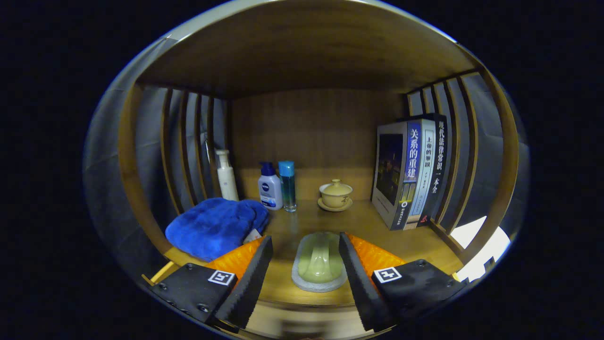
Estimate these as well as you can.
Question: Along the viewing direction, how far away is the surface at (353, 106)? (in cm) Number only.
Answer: 41.4

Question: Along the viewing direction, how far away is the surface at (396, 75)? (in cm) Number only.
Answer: 24.0

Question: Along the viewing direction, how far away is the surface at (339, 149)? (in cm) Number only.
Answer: 46.0

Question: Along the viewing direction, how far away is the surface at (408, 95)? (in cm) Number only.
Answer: 33.6

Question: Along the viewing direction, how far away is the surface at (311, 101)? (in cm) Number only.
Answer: 43.5

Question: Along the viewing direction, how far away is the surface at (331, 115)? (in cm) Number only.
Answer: 43.8

